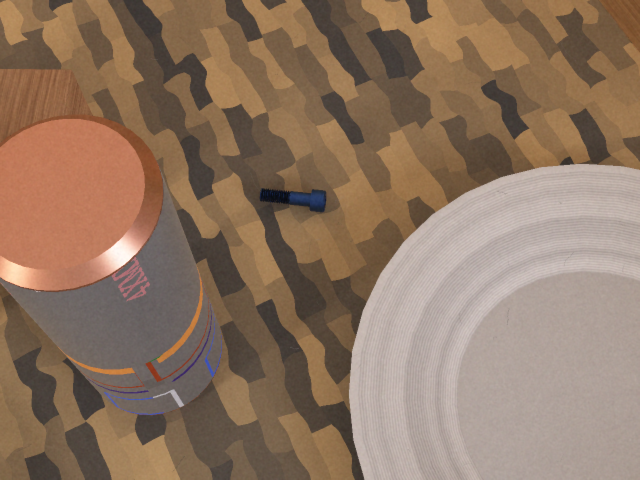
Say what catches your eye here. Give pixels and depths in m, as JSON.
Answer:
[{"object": "can", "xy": [105, 262], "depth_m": 0.232}]

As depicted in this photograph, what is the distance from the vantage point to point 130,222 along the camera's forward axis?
0.23 meters

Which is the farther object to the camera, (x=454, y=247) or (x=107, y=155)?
(x=454, y=247)

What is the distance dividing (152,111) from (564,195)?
183mm

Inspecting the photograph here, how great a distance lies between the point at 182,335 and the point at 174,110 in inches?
5.70

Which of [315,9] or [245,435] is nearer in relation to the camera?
[245,435]

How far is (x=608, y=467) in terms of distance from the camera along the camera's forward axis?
0.33 m

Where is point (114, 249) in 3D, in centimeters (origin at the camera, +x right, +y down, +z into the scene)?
(-5.2, 0.2, 23.2)

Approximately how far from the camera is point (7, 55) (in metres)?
0.42

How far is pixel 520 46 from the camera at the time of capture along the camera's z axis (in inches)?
16.46

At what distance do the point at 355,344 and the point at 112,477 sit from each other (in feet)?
0.34

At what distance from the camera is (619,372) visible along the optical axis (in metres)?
0.35

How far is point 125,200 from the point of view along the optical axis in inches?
9.35

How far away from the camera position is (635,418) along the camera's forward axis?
13.38 inches

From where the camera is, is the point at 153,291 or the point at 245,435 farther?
the point at 245,435

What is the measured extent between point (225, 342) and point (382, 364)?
0.213 feet

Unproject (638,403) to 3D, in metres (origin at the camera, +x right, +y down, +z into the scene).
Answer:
(0.120, 0.061, 0.342)

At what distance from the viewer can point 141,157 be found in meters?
0.24
